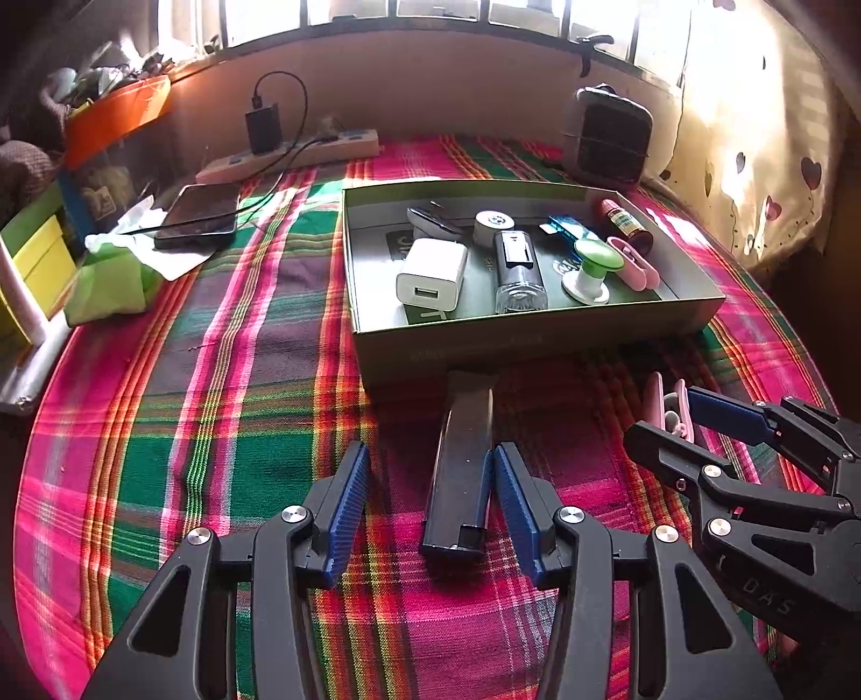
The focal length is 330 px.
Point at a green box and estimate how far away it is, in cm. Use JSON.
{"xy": [538, 345], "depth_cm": 14.8}
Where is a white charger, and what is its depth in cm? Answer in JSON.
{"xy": [431, 275], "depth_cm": 16.3}
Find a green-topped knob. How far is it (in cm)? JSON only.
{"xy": [595, 267], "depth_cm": 17.4}
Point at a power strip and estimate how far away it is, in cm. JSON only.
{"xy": [291, 154], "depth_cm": 33.4}
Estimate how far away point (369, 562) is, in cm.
10.3
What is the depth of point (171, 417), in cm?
13.2
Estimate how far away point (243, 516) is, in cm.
10.8
